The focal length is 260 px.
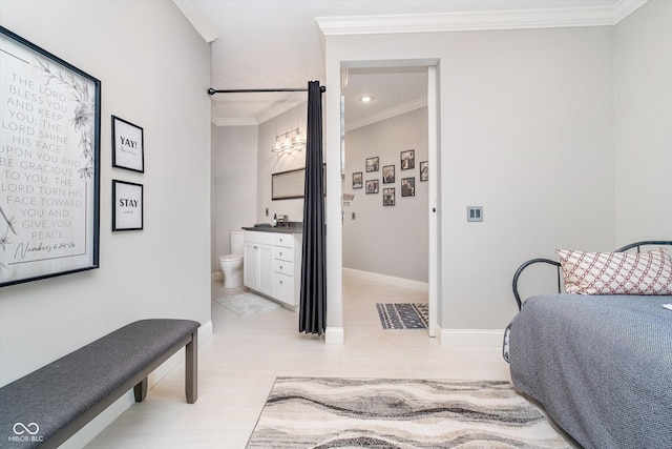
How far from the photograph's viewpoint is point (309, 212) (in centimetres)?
223

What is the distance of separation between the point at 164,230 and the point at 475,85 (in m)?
2.60

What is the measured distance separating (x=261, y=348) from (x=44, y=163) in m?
1.72

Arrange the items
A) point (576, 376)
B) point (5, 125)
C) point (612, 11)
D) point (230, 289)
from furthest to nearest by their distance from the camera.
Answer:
point (230, 289), point (612, 11), point (576, 376), point (5, 125)

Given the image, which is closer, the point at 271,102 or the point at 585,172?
the point at 585,172

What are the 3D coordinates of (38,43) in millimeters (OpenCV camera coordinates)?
(-1174, -712, 1036)

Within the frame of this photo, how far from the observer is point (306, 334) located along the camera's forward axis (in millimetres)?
2361

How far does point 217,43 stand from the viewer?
2461mm

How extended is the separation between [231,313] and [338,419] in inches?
74.0

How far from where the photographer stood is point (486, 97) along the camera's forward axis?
2133mm

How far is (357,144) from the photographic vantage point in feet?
15.3

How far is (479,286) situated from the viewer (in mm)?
2160

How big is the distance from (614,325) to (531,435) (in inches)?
25.8

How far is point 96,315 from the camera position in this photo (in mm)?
1276

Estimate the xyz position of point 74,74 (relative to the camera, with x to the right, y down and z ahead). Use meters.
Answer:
(-1.14, -0.66, 1.15)

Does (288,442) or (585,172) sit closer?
(288,442)

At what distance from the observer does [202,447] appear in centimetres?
118

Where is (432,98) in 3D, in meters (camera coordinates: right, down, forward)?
(0.85, -1.11, 2.32)

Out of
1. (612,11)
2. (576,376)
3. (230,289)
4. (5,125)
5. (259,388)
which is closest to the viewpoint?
(5,125)

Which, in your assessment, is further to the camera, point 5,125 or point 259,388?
point 259,388

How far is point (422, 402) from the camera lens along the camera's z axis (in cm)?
146

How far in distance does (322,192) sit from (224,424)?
5.32 feet

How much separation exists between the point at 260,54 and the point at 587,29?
9.17ft
